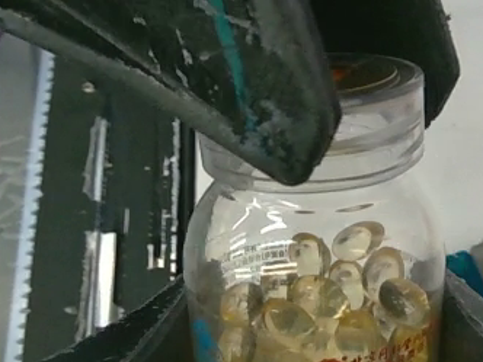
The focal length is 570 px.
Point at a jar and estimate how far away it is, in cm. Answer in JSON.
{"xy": [316, 276], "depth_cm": 9.0}
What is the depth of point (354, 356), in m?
0.09
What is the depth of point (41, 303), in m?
0.41
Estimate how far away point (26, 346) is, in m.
0.40
